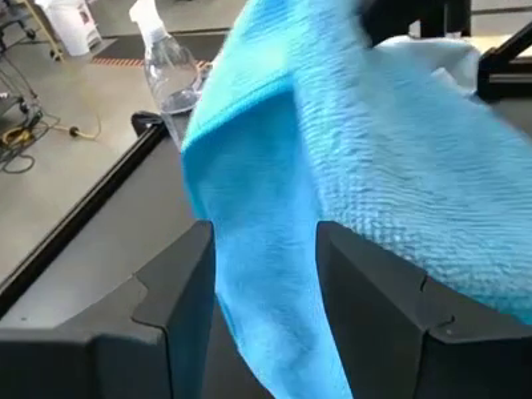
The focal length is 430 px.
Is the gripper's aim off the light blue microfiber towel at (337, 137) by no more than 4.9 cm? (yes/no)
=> Yes.
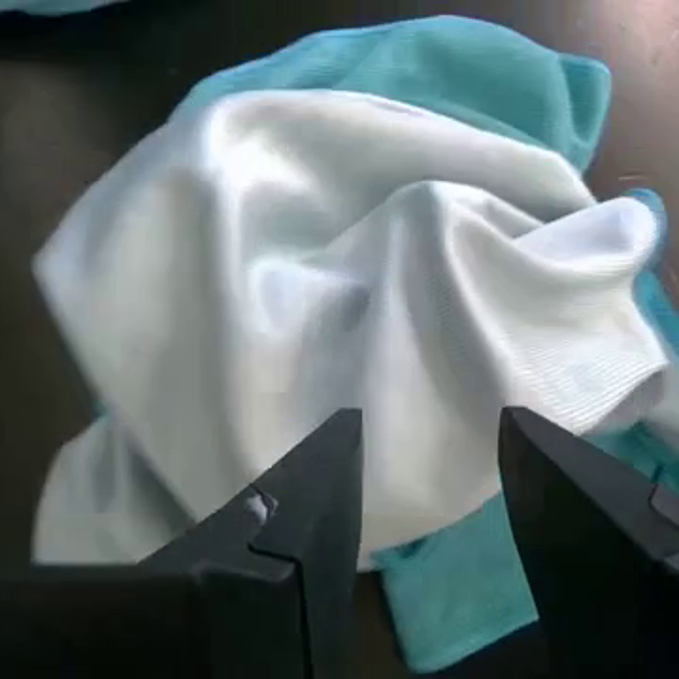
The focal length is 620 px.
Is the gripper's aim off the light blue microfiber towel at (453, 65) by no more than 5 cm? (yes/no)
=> No.
